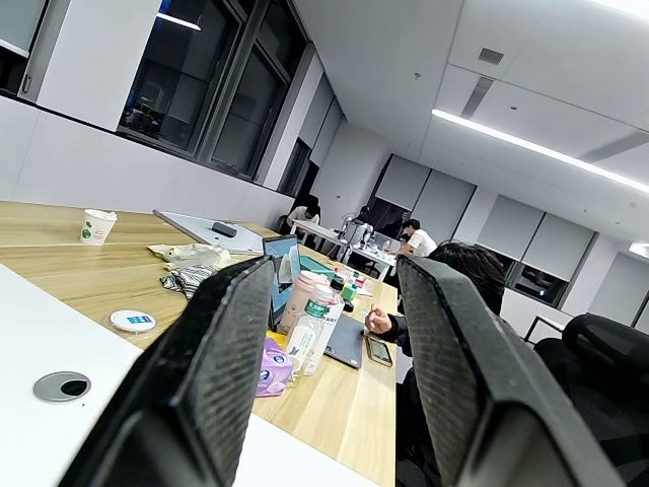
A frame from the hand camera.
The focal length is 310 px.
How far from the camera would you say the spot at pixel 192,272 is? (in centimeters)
88 centimeters

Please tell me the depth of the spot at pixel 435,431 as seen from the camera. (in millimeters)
71 millimeters

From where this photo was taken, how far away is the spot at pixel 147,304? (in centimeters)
70 centimeters

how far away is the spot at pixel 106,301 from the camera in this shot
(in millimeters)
649 millimeters

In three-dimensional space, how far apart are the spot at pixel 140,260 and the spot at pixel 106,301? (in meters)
0.31 meters

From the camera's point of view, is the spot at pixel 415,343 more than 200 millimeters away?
nope

